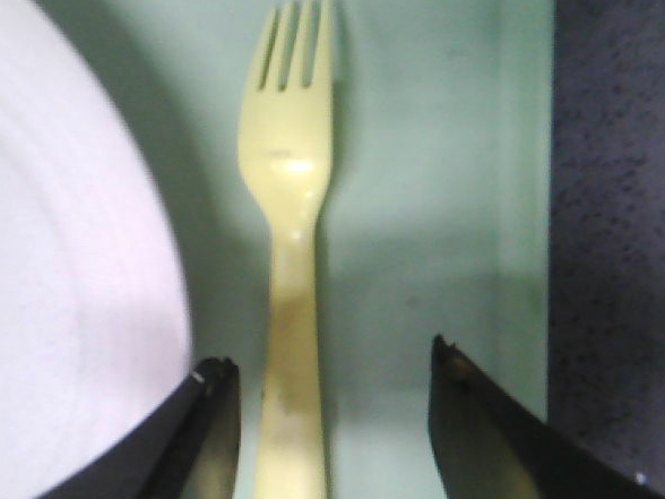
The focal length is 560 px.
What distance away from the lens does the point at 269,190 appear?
14.5 cm

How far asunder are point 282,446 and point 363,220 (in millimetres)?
65

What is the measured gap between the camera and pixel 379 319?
0.508 ft

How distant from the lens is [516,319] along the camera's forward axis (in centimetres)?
15.0

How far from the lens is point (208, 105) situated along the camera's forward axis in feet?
0.495

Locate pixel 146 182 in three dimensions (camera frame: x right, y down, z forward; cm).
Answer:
(-4.2, -1.5, 12.5)

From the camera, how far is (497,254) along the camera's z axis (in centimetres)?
15.2

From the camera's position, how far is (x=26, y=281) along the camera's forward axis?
15.6 centimetres

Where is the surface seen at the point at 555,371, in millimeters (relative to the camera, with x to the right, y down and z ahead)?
(62, 34, 156)

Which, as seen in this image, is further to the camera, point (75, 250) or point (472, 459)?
point (75, 250)

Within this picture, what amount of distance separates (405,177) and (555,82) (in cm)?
4.7

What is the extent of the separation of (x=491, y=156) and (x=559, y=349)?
0.056 m

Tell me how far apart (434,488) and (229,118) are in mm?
117

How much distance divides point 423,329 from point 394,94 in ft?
0.211

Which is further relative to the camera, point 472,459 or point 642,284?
point 642,284

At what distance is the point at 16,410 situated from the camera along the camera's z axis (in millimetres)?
159

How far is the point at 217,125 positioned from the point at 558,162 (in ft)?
0.304

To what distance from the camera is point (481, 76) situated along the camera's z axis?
5.84 inches

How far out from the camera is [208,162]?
153mm

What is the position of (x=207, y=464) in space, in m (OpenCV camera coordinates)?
(-0.021, 0.036, 0.093)

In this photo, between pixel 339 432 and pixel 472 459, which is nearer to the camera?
pixel 472 459
